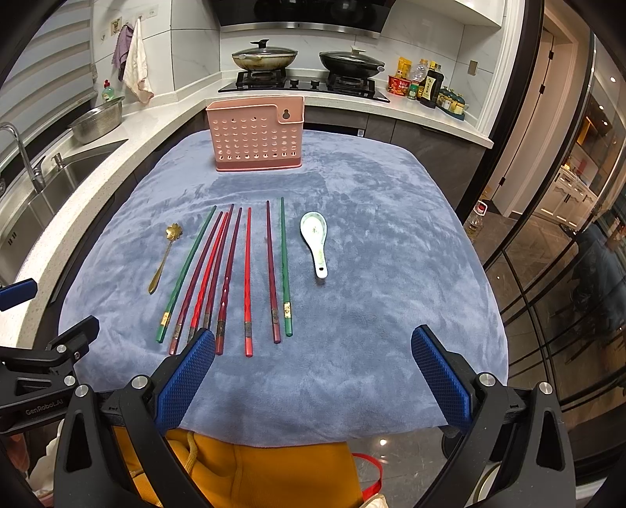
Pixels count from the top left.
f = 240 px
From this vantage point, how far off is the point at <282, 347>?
~250 mm

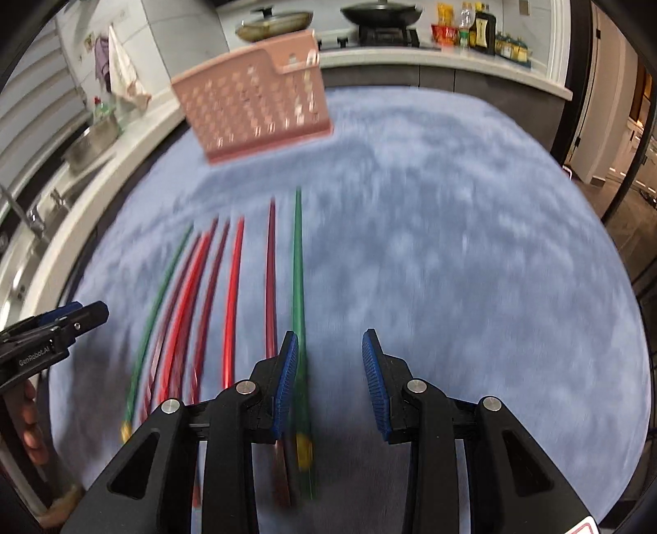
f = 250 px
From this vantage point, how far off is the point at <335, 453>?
~114 mm

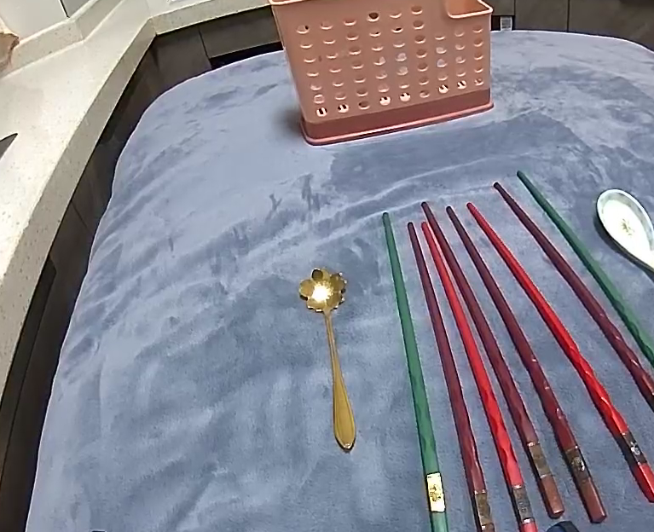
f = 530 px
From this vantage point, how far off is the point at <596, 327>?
~288 mm

